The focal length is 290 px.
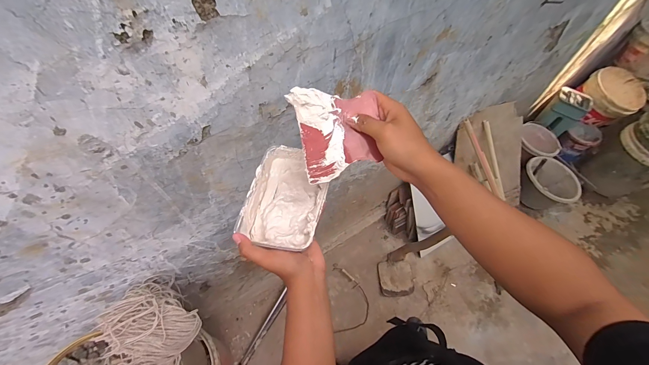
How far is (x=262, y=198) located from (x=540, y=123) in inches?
83.75

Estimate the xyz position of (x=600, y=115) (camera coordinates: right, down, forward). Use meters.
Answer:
(1.791, -0.432, 1.852)

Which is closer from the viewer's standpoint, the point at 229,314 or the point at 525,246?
the point at 525,246

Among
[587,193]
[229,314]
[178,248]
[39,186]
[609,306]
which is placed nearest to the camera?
[609,306]

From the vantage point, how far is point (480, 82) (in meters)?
1.07

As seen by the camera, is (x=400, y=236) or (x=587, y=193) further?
(x=587, y=193)

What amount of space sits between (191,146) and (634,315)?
61.7cm

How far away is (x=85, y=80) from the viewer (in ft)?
1.12

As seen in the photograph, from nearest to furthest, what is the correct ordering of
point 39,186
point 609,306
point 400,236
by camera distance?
1. point 609,306
2. point 39,186
3. point 400,236

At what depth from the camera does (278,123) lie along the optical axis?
0.59 meters

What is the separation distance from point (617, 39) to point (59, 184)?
272.9cm

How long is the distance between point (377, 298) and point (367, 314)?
9.4 cm

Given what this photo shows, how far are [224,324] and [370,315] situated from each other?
0.71m

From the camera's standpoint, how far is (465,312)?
4.747 ft

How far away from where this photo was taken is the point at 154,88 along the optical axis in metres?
0.39

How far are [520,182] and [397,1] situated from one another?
4.913ft

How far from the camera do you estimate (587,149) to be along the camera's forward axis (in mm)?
1894

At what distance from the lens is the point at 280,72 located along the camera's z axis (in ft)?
1.62

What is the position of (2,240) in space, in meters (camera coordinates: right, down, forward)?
(-0.492, 0.089, 0.436)

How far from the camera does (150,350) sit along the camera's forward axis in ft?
1.94

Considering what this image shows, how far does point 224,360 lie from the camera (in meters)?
1.28

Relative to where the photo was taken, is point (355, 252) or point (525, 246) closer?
point (525, 246)

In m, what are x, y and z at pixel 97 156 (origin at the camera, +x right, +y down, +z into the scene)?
(-0.334, -0.039, 0.420)
